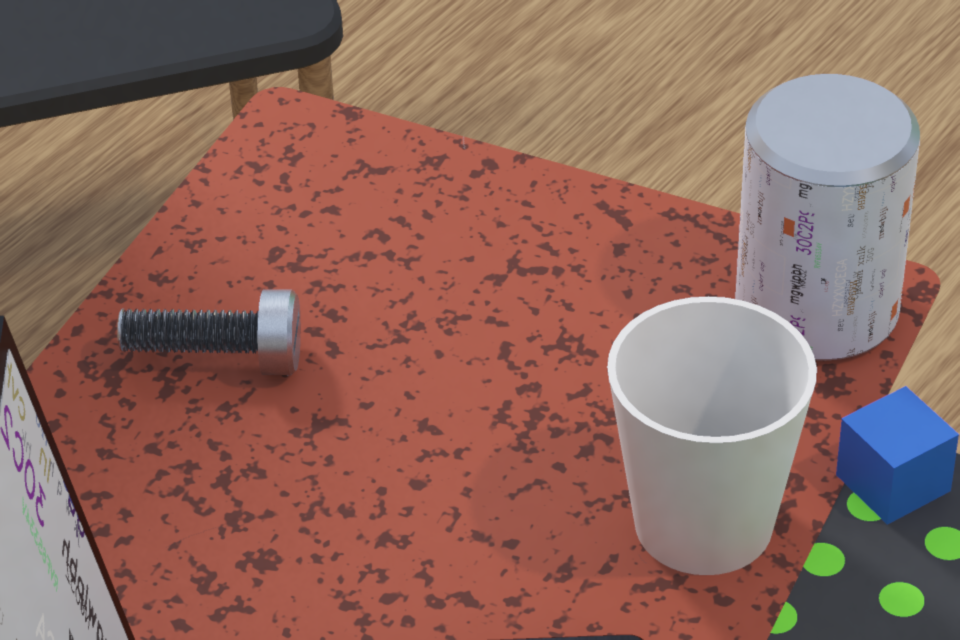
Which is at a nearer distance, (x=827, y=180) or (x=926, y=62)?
(x=827, y=180)

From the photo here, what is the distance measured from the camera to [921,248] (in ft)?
8.64

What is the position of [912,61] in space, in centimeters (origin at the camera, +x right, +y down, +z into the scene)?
(46.3, -27.7, 285.1)

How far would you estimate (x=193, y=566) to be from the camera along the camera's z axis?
110.7 centimetres

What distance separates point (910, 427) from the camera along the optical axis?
3.635ft

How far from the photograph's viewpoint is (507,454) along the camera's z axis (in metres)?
1.15

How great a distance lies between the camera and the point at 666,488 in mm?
1058

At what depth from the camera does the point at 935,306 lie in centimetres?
257.3

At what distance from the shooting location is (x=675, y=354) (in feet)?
3.59

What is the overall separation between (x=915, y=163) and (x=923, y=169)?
1.61 m

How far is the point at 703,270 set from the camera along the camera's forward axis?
1.23 m

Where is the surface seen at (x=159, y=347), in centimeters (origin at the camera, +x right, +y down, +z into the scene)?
(-14.2, 1.2, 117.9)

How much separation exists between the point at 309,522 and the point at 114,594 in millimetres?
117

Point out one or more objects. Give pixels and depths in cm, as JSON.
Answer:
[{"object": "cup", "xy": [709, 394], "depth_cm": 111.0}, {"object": "block", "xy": [896, 454], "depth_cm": 109.7}]

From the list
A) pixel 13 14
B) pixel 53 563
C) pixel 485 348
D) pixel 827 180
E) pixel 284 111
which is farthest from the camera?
pixel 13 14

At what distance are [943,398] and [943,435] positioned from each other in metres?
1.40

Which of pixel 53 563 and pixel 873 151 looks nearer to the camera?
pixel 53 563

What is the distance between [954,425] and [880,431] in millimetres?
1378
